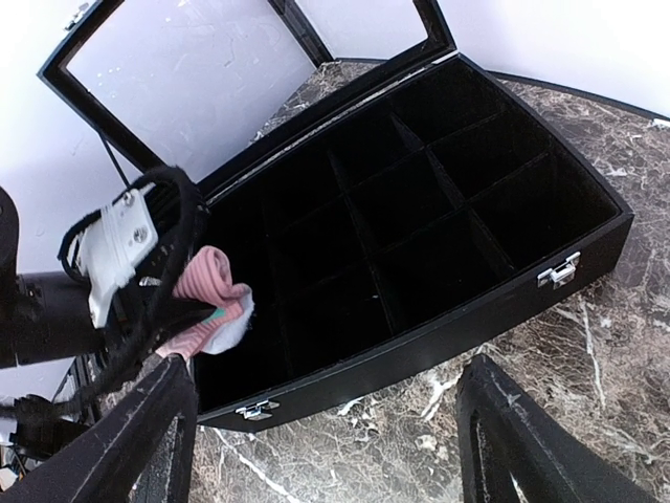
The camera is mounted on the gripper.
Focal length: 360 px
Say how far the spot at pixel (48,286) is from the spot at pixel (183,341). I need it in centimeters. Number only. 11.7
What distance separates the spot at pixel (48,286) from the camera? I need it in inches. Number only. 6.4
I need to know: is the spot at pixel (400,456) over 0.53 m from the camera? No.
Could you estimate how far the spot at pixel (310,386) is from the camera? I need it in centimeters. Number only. 23.0
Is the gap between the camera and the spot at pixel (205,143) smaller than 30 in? Yes.
